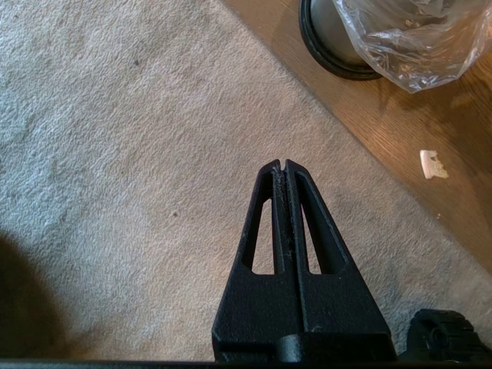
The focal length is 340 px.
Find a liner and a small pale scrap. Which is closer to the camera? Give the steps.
Liner: at (417, 36), depth ≈ 36.2 cm
Small pale scrap: at (433, 164), depth ≈ 61.8 cm
Depths: 36.2 < 61.8
Closer to the camera: liner
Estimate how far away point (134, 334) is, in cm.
62.9
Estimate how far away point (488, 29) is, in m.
0.329
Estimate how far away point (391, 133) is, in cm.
61.3
